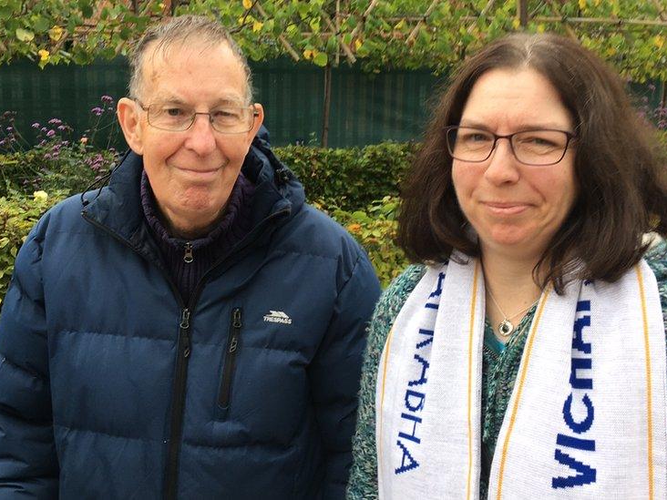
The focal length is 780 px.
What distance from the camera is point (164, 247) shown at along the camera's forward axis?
1.95 meters

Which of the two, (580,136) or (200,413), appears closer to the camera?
(580,136)

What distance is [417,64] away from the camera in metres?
11.0

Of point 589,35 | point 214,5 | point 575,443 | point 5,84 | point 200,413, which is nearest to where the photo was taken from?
point 575,443

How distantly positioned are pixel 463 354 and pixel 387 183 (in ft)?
25.3

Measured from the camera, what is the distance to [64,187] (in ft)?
21.5

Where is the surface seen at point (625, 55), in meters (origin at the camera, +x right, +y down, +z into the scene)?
(3.30, -2.20, 8.64)

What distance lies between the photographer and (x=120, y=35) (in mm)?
5261

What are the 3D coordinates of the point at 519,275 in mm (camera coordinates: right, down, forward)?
(402, 55, 1658)

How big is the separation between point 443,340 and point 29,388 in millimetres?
1066

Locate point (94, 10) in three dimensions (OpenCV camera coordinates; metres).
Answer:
(-1.76, -1.77, 5.79)

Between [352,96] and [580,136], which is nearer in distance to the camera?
[580,136]

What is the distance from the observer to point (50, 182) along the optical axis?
6.59 m

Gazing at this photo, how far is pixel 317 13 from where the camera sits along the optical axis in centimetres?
574

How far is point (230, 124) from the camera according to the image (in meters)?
1.86

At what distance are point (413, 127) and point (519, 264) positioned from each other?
1016 cm

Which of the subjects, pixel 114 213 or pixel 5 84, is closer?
pixel 114 213

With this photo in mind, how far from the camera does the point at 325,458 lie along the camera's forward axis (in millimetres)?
2061

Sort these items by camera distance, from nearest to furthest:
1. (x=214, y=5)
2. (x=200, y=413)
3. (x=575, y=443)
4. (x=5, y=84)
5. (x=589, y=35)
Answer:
(x=575, y=443) → (x=200, y=413) → (x=214, y=5) → (x=589, y=35) → (x=5, y=84)

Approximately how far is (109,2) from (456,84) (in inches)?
184

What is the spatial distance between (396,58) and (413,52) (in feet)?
3.14

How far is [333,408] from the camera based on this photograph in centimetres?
200

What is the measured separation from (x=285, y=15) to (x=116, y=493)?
4.13 metres
